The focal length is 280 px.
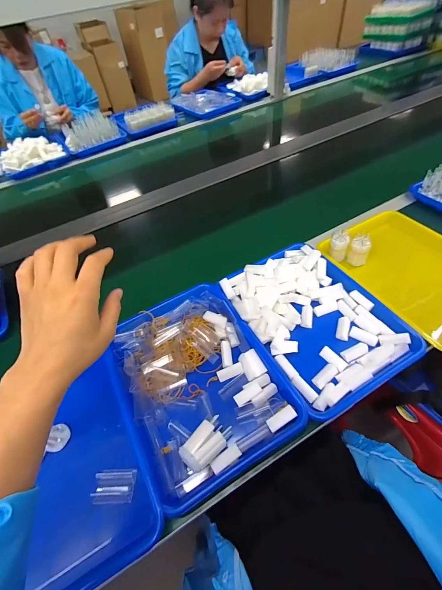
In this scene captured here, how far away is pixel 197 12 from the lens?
143.0cm

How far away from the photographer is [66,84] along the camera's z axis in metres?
1.391

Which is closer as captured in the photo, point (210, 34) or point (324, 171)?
point (210, 34)

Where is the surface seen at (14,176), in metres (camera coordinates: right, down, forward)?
(-0.803, -0.462, 1.074)

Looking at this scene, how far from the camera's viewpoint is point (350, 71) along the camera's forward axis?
1627mm

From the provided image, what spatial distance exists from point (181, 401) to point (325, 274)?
38.1 cm

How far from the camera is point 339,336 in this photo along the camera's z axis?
0.502 metres

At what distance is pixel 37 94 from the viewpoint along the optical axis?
1.369 metres

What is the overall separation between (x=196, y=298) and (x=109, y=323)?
1.009 ft

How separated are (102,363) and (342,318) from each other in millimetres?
447

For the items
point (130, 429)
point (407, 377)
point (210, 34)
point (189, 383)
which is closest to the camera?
point (130, 429)

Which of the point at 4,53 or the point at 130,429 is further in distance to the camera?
the point at 4,53

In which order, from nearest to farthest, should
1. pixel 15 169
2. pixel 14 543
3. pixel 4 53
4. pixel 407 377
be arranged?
pixel 14 543, pixel 407 377, pixel 15 169, pixel 4 53

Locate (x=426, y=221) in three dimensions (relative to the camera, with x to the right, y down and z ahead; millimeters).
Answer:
(575, -204, 771)

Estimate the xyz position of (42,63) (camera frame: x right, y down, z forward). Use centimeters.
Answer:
(-85.4, -111.0, 132.1)

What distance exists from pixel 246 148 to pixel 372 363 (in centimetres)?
189.8

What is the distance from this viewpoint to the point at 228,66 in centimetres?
158.0

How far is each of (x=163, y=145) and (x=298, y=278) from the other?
1.075 meters

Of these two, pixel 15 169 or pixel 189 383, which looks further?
pixel 15 169

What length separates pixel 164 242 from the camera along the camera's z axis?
151.8 cm

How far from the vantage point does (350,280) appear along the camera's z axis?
22.13 inches

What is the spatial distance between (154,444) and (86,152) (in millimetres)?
1202

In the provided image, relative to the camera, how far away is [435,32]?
1.714 m
